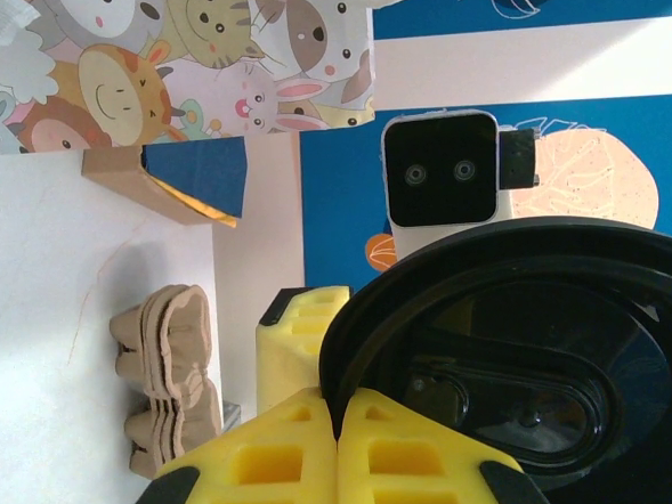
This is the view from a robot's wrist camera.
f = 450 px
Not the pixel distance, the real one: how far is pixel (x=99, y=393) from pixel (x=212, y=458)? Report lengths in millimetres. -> 419
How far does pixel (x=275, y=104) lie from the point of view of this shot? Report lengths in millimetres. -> 239
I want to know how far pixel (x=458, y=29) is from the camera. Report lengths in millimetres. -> 694
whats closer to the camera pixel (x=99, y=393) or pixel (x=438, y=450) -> pixel (x=438, y=450)
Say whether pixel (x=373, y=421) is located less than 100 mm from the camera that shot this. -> Yes.
